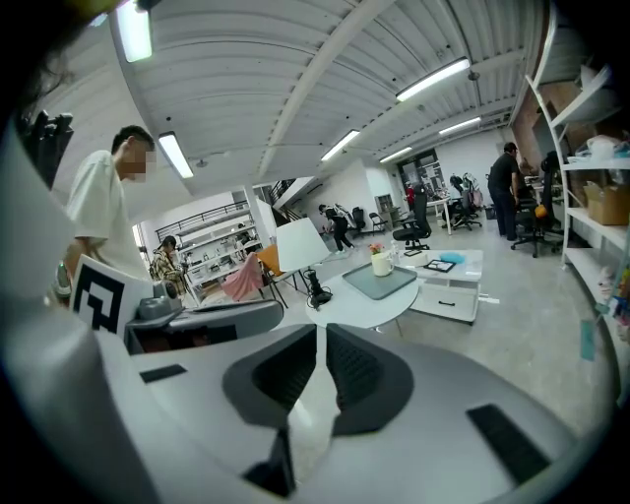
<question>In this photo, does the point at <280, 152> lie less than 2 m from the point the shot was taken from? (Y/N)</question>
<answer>N</answer>
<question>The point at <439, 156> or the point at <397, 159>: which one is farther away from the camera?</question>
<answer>The point at <397, 159></answer>
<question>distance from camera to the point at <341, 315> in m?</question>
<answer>0.5 m</answer>
